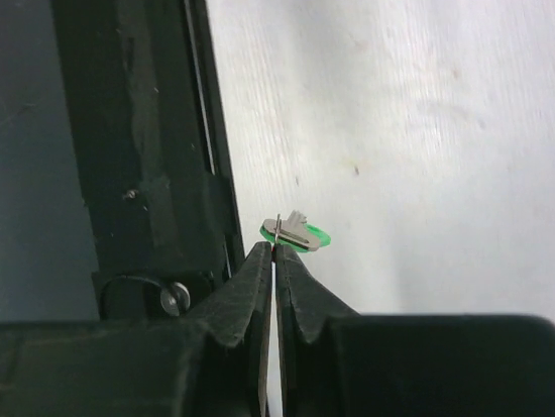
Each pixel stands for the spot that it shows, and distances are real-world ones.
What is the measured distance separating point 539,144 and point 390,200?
0.116 metres

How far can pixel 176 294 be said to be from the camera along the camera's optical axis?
36.0 centimetres

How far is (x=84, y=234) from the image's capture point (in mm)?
392

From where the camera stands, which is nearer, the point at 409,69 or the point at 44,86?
the point at 409,69

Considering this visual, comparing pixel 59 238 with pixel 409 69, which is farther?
pixel 59 238

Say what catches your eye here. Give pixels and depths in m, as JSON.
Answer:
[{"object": "green key", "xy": [301, 232], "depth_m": 0.149}, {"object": "black base rail", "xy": [141, 122], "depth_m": 0.368}]

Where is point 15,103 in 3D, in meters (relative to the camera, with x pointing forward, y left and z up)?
(0.401, 0.267, 0.107)

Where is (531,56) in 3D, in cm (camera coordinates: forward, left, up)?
(28.8, -18.8, 11.3)

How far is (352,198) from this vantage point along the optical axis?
32.7 cm

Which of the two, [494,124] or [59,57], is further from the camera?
[59,57]

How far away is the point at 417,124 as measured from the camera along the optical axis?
31.1 cm

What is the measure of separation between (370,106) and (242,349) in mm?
290

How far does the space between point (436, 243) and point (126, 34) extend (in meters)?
0.331

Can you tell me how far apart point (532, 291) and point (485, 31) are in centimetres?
20.0

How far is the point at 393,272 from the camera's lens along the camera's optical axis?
0.324 m

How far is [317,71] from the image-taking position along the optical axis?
32.6cm

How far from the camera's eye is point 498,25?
0.956ft

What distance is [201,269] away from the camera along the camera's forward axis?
0.365 meters
